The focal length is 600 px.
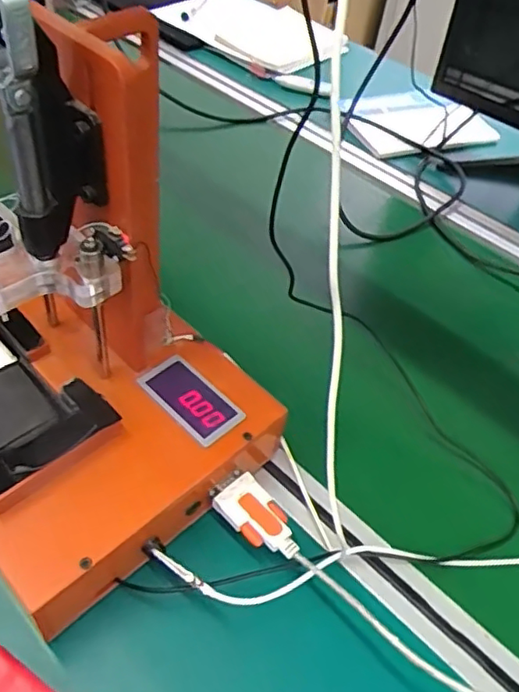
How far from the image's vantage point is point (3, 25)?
272 millimetres

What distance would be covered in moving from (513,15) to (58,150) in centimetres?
105.0

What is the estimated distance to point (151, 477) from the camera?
402 mm

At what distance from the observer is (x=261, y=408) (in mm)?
454

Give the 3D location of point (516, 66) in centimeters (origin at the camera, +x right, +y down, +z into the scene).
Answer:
(48.8, -53.4, 119.3)

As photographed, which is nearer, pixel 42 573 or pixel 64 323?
pixel 42 573

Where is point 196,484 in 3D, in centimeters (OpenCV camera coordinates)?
(-4.4, 9.5, 41.1)

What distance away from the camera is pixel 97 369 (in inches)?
18.18

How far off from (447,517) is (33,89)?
44.7 cm

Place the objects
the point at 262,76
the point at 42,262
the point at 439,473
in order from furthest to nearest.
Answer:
1. the point at 262,76
2. the point at 439,473
3. the point at 42,262

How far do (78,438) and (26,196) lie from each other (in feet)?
0.52

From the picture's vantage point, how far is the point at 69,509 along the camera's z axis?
38.4 centimetres

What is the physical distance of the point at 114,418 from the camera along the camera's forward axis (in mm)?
411

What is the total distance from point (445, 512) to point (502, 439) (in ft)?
0.30

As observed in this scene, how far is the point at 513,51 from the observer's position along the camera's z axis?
1.16 meters

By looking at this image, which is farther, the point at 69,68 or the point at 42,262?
the point at 42,262

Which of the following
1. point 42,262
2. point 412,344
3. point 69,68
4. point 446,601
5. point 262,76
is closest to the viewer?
point 69,68

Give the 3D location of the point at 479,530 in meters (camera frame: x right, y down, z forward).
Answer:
(0.177, 0.150, 0.502)

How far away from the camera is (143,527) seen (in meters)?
0.39

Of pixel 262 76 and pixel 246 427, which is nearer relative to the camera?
pixel 246 427

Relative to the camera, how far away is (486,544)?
19.05 inches

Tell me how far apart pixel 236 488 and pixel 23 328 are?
0.683ft
